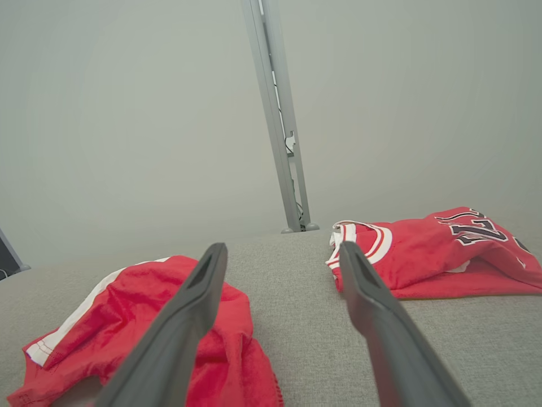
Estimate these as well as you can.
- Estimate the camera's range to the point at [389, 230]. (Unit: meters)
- ~0.337 m.
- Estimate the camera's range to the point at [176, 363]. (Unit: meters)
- ~0.062 m.
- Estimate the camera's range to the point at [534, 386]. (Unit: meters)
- ~0.166 m.
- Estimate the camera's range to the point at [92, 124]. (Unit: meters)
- ~0.749 m.
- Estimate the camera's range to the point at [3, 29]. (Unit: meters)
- ~0.681 m.
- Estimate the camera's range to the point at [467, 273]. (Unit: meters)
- ~0.267 m.
